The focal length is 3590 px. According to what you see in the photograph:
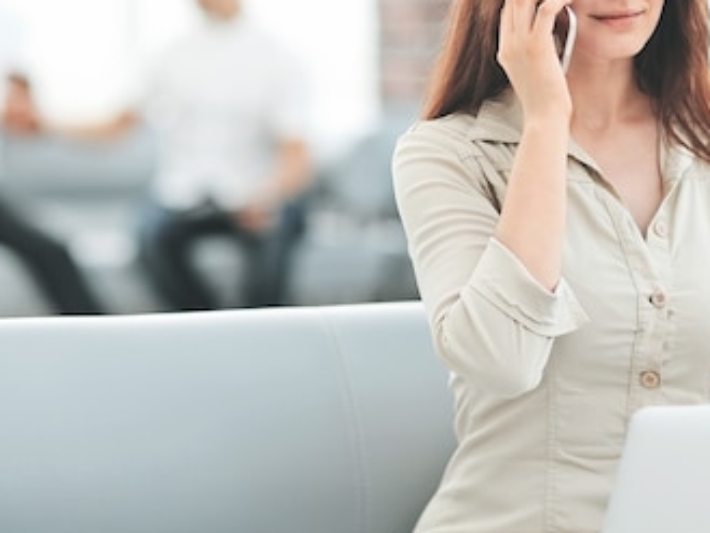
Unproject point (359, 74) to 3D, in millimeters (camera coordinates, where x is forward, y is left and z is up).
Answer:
(14967, -18, 801)

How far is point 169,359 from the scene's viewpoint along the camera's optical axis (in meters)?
4.45

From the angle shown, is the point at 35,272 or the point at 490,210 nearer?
the point at 490,210

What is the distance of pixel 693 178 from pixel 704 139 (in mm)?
105

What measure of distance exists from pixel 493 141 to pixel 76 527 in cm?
71

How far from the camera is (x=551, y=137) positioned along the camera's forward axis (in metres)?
3.85

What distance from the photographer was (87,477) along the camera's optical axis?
4.35 metres

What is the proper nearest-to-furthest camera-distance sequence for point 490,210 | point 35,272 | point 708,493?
point 708,493 → point 490,210 → point 35,272

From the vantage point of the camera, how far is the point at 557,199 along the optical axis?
3793 millimetres

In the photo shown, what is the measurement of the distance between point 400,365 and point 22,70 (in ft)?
26.0

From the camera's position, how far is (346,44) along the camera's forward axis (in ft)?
49.0

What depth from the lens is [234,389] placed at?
4.46 meters

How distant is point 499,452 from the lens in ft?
13.2

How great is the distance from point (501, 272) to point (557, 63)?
1.02 feet

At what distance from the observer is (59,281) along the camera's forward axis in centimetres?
1073

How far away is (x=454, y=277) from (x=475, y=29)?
0.44 metres

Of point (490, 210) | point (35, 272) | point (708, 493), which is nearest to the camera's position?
point (708, 493)

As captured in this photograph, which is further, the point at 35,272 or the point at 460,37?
the point at 35,272

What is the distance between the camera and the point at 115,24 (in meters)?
14.6

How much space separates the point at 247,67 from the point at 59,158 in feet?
4.76

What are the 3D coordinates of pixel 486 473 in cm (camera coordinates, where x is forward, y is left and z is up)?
(403, -15, -23)

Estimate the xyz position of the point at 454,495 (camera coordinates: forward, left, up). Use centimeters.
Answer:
(408, -11, -26)

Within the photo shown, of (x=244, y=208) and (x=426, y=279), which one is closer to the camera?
(x=426, y=279)
